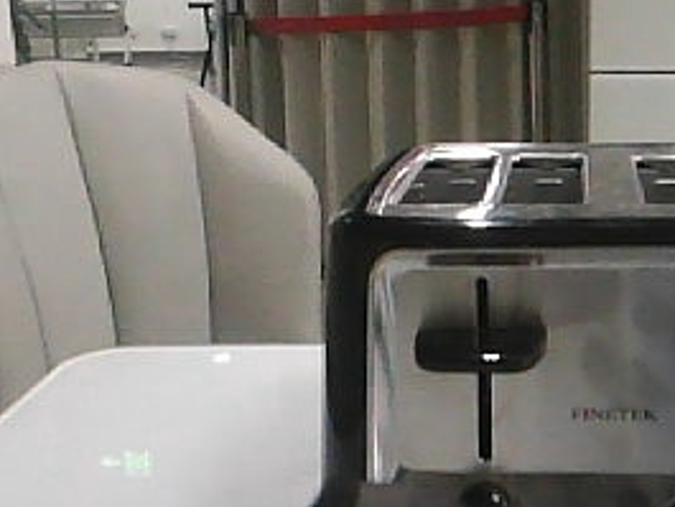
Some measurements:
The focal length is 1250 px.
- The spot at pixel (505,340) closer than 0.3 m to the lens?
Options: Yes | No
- No
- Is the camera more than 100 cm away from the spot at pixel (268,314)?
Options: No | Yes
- Yes
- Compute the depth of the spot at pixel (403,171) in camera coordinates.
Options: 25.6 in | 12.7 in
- 25.6 in
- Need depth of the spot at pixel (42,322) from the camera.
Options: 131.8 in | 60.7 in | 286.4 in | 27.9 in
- 60.7 in
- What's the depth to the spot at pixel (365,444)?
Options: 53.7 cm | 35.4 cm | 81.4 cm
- 53.7 cm
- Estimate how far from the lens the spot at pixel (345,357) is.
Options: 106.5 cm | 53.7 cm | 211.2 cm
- 53.7 cm
